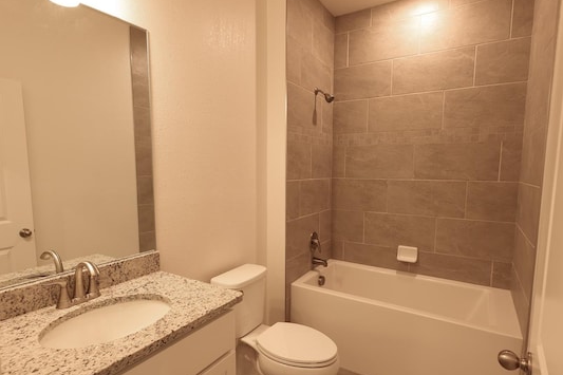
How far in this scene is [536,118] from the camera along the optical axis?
1.62 m

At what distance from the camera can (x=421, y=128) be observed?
7.89ft

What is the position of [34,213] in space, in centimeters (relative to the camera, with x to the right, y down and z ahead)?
(-90, 10, 112)

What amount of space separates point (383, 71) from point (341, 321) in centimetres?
199

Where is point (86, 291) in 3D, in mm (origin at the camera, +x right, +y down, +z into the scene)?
(-748, 399, 1161)

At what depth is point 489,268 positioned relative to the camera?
2215 millimetres

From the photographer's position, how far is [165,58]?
4.88 feet

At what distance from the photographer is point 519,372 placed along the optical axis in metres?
1.53

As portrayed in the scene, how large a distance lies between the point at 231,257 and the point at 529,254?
5.26 ft

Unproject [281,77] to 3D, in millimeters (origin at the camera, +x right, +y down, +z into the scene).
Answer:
(2, -744, 2106)

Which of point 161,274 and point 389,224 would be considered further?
point 389,224

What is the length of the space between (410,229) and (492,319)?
33.5 inches

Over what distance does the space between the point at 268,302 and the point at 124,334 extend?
4.13 feet

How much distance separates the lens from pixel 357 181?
8.82 feet

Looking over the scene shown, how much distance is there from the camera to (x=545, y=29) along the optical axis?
5.11 ft

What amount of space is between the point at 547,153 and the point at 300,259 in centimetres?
181

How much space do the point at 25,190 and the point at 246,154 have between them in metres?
1.18

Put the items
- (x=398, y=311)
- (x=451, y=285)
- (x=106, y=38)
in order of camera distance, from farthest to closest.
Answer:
(x=451, y=285) → (x=398, y=311) → (x=106, y=38)

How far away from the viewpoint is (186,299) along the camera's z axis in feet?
3.85

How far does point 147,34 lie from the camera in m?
1.41

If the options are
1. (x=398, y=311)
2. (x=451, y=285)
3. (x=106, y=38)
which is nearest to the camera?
(x=106, y=38)

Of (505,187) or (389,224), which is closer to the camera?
(505,187)
